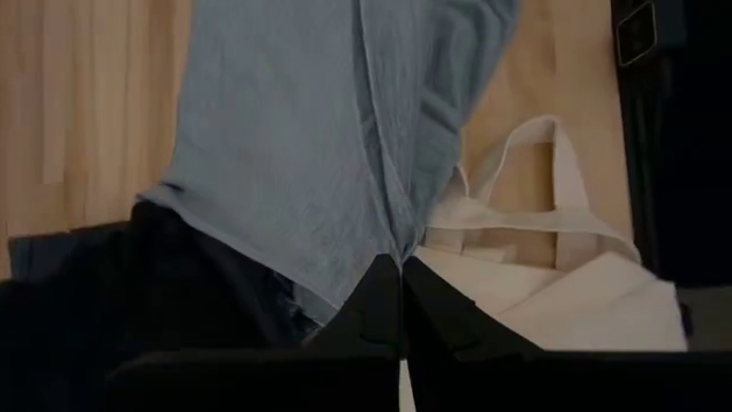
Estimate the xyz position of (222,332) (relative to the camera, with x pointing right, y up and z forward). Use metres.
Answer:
(-0.101, -0.089, 0.263)

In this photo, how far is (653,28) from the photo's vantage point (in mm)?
320

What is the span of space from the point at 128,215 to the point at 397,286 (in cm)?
38.9

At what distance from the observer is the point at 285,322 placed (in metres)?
0.303

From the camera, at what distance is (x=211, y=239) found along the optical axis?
0.287m

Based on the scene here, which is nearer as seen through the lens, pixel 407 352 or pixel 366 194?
pixel 407 352

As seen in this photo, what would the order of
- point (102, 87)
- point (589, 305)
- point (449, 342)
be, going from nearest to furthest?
1. point (449, 342)
2. point (589, 305)
3. point (102, 87)

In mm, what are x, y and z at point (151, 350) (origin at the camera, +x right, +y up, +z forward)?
(-143, -97, 250)

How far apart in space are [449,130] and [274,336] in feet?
0.796

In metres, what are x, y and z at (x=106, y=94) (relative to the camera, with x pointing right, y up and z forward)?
(-0.272, 0.116, 0.395)

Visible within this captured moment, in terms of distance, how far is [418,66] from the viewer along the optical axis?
1.197ft

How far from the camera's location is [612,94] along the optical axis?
1.204ft

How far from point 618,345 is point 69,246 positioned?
473 mm

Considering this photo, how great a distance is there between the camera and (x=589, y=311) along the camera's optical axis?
32.0 cm

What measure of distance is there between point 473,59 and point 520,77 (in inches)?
1.99

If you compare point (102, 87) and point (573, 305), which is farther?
point (102, 87)

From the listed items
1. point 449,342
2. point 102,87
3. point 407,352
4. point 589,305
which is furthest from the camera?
point 102,87

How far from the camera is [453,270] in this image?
33.7cm

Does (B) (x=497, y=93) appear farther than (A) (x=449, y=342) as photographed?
Yes

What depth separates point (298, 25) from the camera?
376 mm

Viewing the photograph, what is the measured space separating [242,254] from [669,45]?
1.324ft

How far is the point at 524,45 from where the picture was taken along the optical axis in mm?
376

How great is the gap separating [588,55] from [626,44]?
0.032 metres
